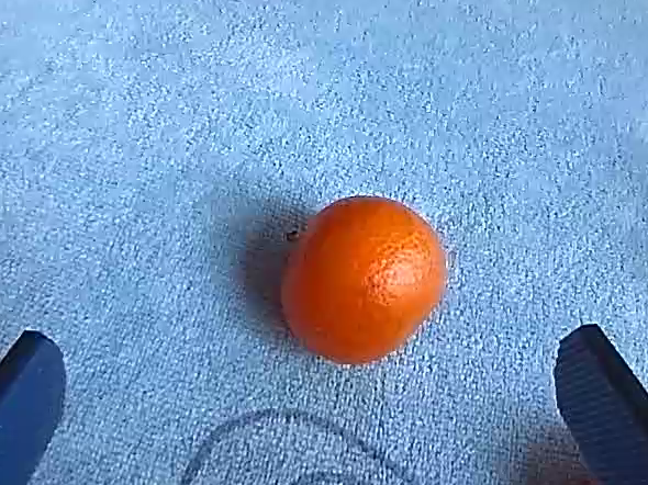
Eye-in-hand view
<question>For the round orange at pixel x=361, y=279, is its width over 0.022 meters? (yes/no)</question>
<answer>yes</answer>
